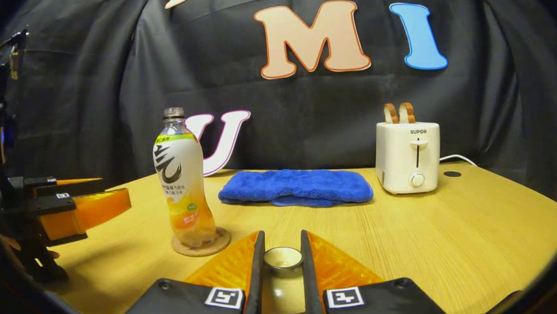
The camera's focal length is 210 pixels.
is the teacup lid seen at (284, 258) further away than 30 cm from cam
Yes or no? No.
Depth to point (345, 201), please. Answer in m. ~0.394 m.
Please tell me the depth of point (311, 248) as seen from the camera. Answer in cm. ~12.3 cm.
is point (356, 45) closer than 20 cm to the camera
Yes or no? No.
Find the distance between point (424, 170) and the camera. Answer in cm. ~34.7 cm.
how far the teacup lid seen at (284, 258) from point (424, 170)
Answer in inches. ~14.5 in.
